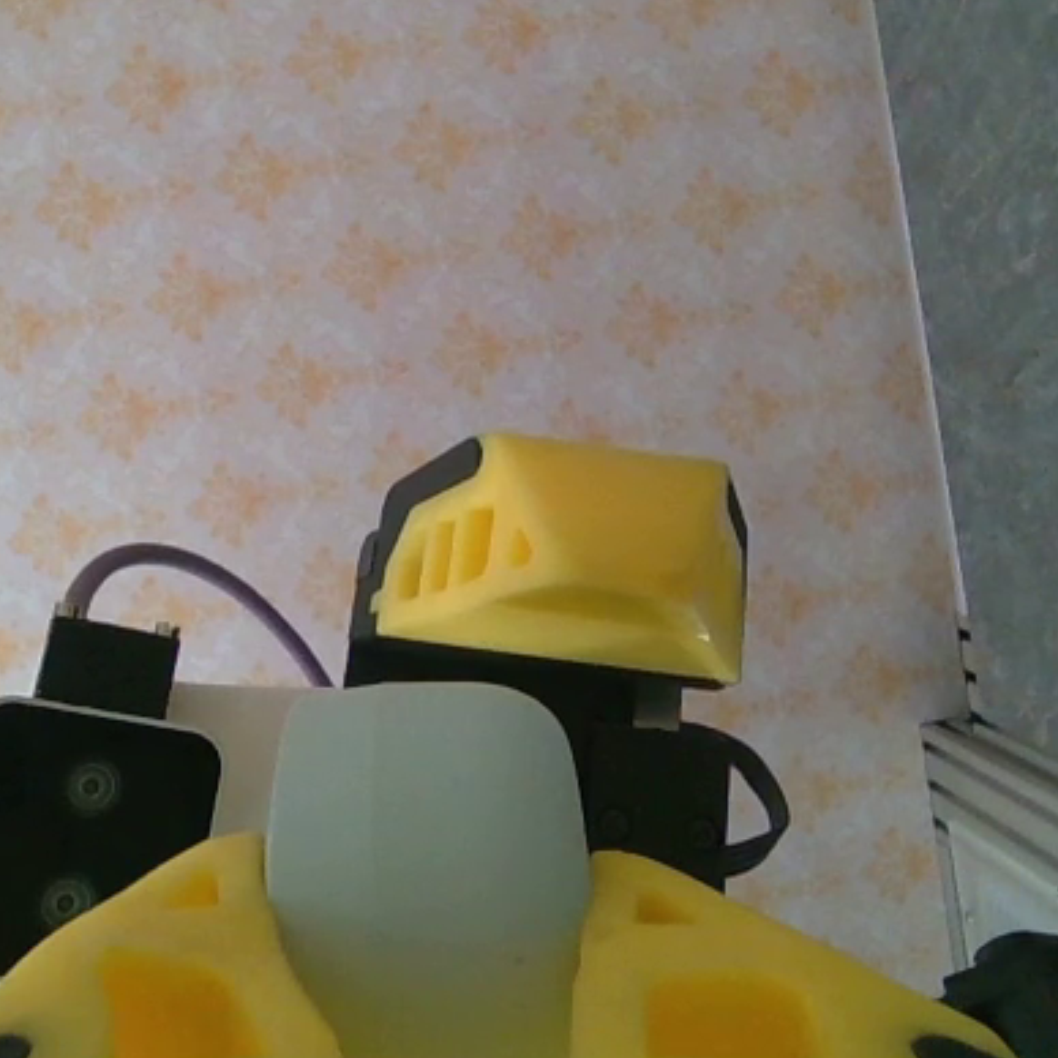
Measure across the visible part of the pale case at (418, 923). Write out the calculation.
Actual size ≈ 2.2 cm
Edge pixels: (281, 935), (580, 911)
Size in the image = sqrt((580 - 281)^2 + (935 - 911)^2) = 300 px
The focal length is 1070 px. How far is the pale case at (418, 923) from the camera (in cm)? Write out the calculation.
Distance from the camera = focal length * actual size / size in the image = 1070 * 2.2 / 300 = 7.8 cm
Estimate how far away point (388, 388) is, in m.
0.741
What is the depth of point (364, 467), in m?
0.743
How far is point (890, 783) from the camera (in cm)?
78.6
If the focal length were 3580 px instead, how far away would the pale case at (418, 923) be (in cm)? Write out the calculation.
Distance from the camera = focal length * actual size / size in the image = 3580 * 2.2 / 300 = 26.3 cm
